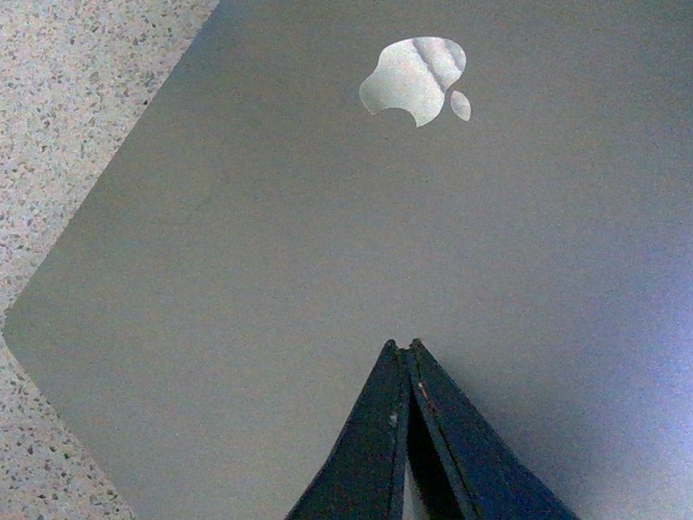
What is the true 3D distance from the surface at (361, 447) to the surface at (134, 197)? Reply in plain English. Close to 14.8 centimeters.
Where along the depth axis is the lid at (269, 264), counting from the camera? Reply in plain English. Maybe 14.4 centimeters.
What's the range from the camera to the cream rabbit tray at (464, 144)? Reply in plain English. I don't see a cream rabbit tray.
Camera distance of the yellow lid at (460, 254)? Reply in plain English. I can't tell, because I don't see any yellow lid.
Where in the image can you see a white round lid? This photo doesn't show any white round lid.
